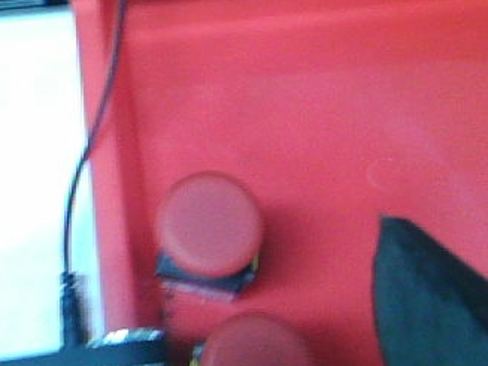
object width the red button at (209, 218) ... 4 cm
